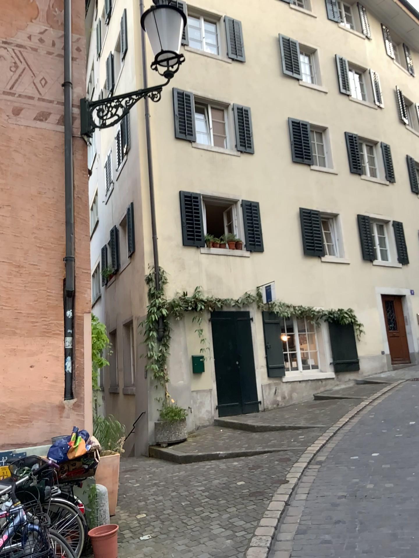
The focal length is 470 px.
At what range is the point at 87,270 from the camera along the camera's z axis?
15.2 feet

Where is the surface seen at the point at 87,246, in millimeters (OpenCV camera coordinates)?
(-1236, -313, 4707)

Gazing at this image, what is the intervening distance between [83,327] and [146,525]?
1987 millimetres

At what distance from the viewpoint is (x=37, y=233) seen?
4.49 m

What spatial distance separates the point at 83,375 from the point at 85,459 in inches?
31.3

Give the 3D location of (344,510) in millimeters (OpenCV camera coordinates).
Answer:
(1236, 2141, 4309)

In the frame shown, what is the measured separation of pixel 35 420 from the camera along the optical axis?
164 inches

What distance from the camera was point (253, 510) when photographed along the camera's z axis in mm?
4523

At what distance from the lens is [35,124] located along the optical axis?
4.78 m

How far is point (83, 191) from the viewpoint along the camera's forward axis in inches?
189

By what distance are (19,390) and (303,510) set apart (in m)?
2.84

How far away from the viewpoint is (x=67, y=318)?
4496mm

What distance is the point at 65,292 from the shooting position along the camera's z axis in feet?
14.9

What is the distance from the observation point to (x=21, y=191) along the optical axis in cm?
451

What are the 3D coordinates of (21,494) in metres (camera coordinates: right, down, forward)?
(-1.33, 1.53, 3.31)
